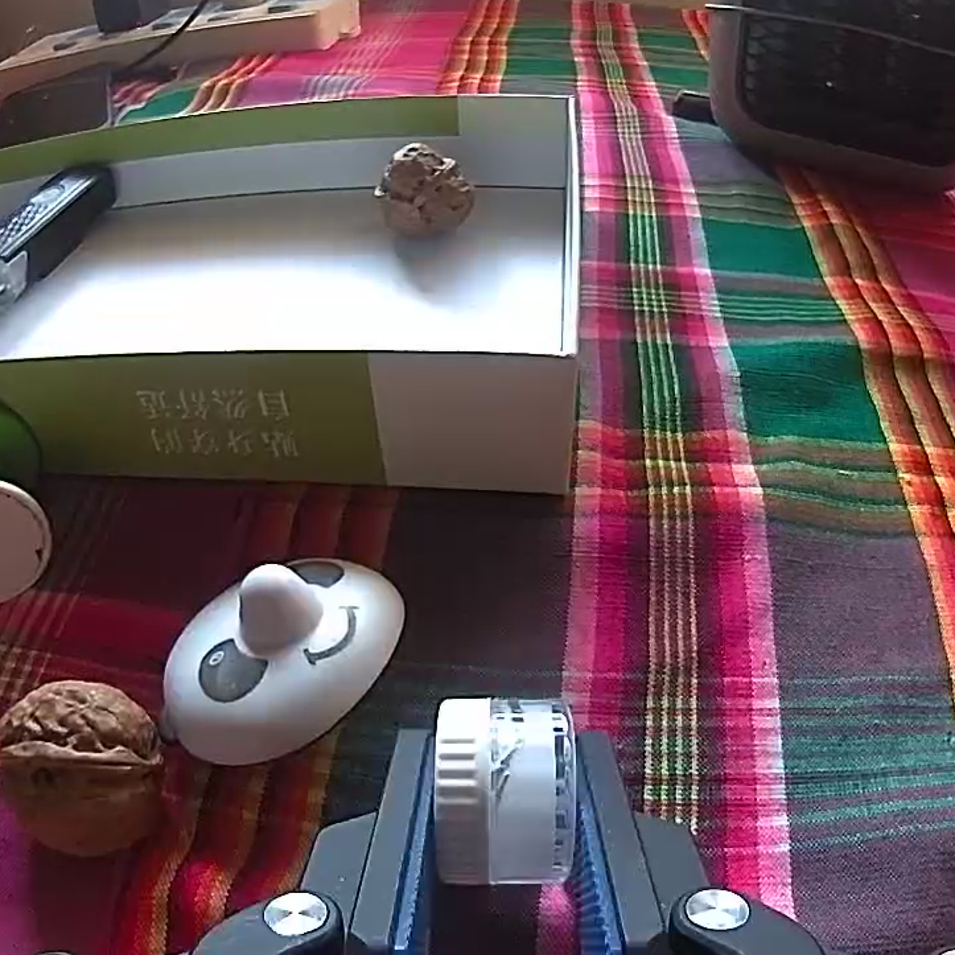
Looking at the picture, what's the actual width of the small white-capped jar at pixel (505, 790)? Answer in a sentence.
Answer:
Width-wise, the small white-capped jar at pixel (505, 790) comes in at 1.8 cm.
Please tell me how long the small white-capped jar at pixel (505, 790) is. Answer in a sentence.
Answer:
From one end to the other, the small white-capped jar at pixel (505, 790) is roughly 2.6 cm.
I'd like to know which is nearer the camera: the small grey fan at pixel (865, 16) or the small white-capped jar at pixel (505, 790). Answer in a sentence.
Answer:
The nearer to the camera, of the small grey fan at pixel (865, 16) and the small white-capped jar at pixel (505, 790), is the small white-capped jar.
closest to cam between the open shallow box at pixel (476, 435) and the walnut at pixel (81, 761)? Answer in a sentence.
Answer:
In the depth comparison of the open shallow box at pixel (476, 435) and the walnut at pixel (81, 761), the closer one is the walnut.
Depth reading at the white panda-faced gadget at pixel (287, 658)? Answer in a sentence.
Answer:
Judging by eye, the white panda-faced gadget at pixel (287, 658) is 11.9 cm from the camera.
